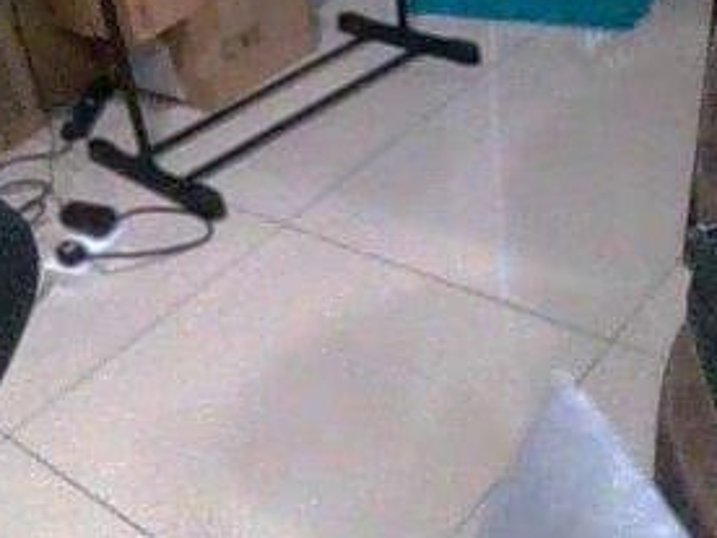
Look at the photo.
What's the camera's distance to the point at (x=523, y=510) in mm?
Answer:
767
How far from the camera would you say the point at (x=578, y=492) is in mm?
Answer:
737
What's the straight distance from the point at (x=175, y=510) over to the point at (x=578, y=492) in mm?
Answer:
596
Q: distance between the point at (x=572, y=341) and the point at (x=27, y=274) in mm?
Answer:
1289
